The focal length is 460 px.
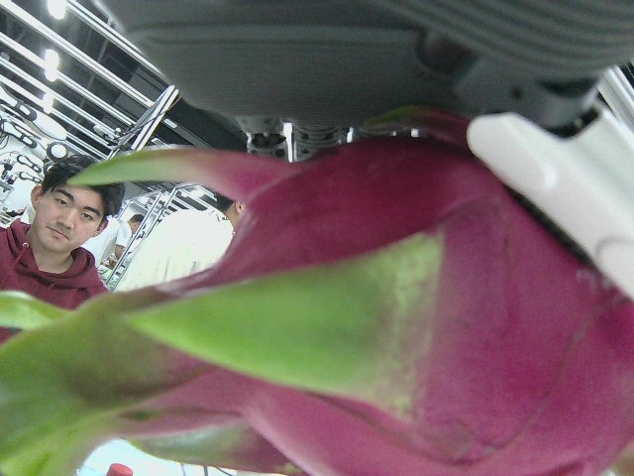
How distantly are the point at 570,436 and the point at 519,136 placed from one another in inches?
2.39

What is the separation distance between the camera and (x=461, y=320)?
89mm

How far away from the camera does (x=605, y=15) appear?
0.235 ft

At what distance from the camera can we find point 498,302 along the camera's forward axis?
0.292 ft

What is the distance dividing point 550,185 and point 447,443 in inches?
2.12

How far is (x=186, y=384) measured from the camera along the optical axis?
0.094 metres

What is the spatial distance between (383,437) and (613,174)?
0.217 feet

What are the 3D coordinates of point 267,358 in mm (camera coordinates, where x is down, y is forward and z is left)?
(23, 84, 9)

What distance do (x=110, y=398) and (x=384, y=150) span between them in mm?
76

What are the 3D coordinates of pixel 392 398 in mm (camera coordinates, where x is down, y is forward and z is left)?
(32, 90, -15)

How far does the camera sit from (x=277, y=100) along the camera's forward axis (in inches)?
4.06

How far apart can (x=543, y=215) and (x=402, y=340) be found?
38 millimetres

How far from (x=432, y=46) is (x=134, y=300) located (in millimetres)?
77

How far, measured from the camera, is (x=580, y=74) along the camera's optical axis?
0.265 ft

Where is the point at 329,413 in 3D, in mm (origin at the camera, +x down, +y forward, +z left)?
(36, 93, -2)

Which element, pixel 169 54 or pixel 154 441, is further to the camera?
pixel 154 441

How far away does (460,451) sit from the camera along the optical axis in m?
0.090

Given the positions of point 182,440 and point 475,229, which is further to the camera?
point 182,440

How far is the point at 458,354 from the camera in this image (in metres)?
0.090

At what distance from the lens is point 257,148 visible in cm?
13.8

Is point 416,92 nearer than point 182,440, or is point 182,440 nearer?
point 416,92
